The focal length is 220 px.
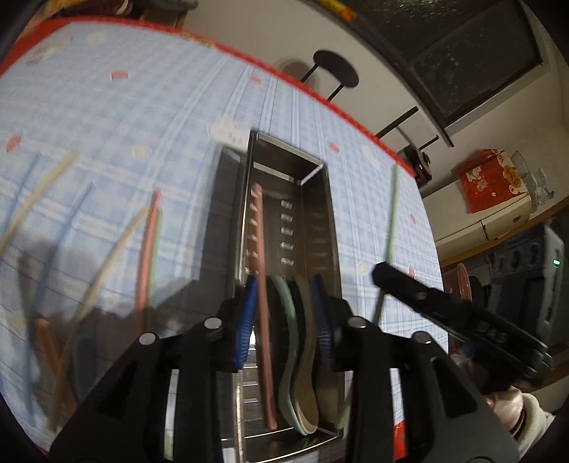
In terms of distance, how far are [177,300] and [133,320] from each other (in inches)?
1.51

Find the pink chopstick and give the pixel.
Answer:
[261, 285]

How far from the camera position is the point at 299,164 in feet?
0.776

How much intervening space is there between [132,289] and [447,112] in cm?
195.7

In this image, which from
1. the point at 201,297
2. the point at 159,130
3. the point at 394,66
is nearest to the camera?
the point at 201,297

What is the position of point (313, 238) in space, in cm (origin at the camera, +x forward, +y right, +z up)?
(21.9, 2.9, -0.9)

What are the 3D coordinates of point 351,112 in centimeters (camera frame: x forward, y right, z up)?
(118.8, 41.9, 72.8)

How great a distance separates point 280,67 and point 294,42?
17.5 centimetres

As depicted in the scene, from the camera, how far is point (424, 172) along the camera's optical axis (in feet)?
3.594

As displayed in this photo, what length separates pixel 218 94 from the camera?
0.812 feet

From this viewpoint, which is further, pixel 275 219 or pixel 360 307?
pixel 360 307

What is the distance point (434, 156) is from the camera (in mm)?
1418

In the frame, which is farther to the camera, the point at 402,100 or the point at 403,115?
the point at 403,115

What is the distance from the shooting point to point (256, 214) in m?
0.209

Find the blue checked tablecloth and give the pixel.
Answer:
(107, 118)

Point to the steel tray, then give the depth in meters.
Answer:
[331,228], 0.204 meters

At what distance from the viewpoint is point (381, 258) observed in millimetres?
309

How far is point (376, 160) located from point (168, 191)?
1.438 feet

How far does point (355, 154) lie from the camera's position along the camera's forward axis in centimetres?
39.5

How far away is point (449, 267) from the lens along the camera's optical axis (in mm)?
1563
